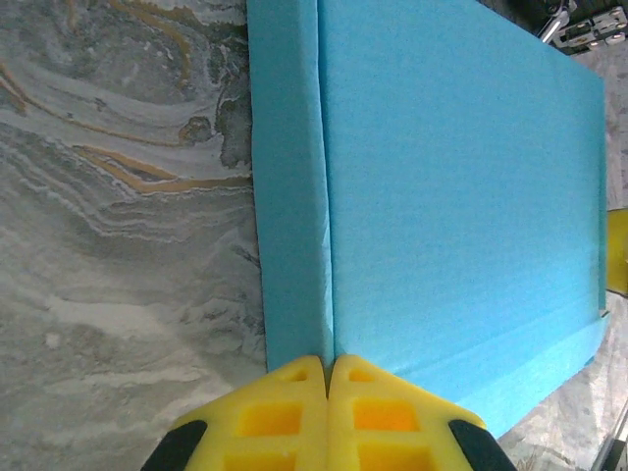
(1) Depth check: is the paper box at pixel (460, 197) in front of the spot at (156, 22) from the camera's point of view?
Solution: No
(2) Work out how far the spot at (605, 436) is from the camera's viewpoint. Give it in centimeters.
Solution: From where the picture was taken, the spot at (605, 436) is about 40.9 cm away.
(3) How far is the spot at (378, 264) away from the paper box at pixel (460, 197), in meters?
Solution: The vector from the spot at (378, 264) to the paper box at pixel (460, 197) has a length of 0.043 m.
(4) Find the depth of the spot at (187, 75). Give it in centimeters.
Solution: Along the camera's viewing axis, the spot at (187, 75) is 9.7 cm out.
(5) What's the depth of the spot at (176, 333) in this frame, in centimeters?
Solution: The distance between the lens and the spot at (176, 333) is 9.3 cm.
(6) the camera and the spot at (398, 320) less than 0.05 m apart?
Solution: No
